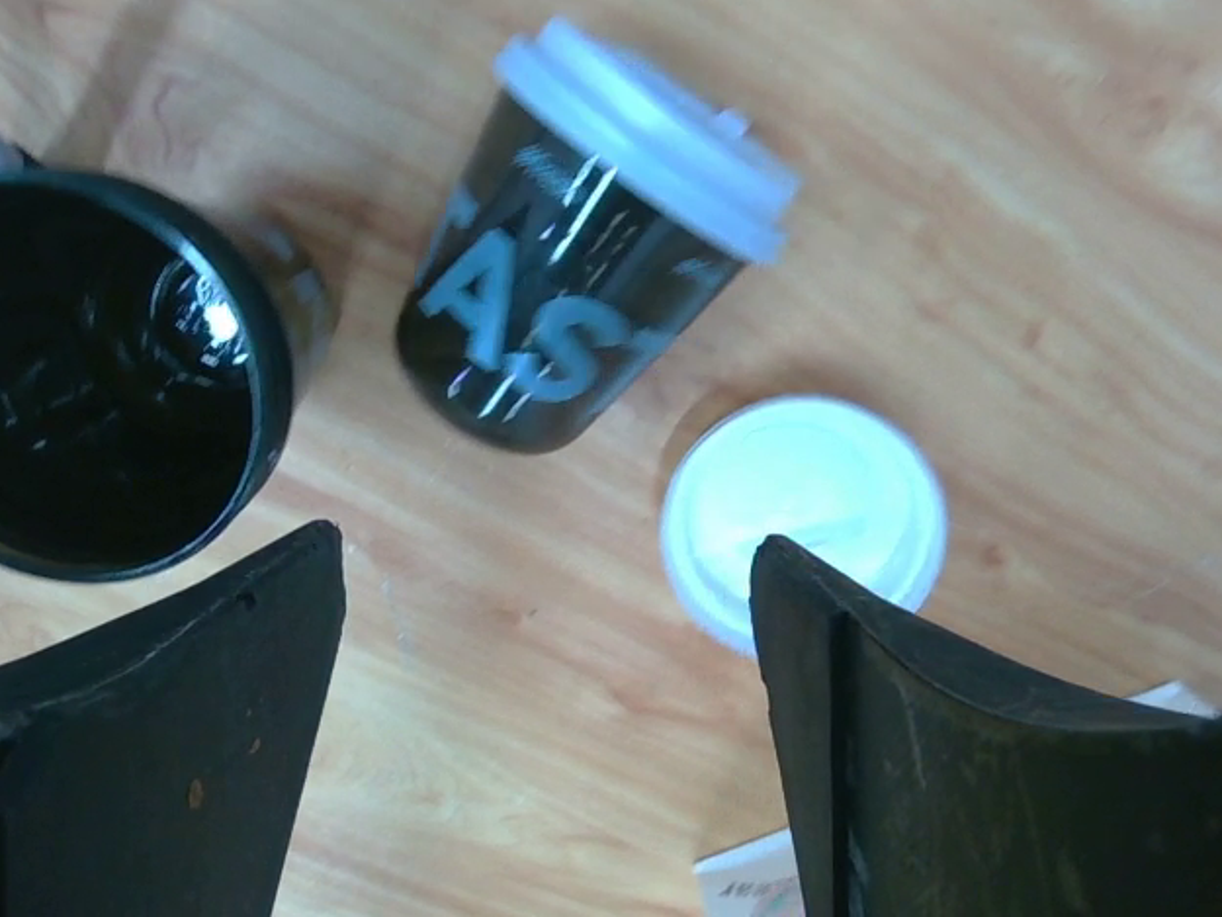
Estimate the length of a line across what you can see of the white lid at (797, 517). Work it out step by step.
Physical size ≈ 9.8 cm
Edge pixels: (664, 553), (936, 480)
Size in pixels = sqrt((936 - 664)^2 + (553 - 480)^2) = 282 px
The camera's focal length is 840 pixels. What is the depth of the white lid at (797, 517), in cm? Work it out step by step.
Depth = focal length * physical size / size in pixels = 840 * 9.8 / 282 = 29.2 cm
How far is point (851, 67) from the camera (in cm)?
26.2
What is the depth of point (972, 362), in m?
0.292
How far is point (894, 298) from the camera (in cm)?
28.4
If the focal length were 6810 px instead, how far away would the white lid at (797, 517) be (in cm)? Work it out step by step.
Depth = focal length * physical size / size in pixels = 6810 * 9.8 / 282 = 236.7 cm
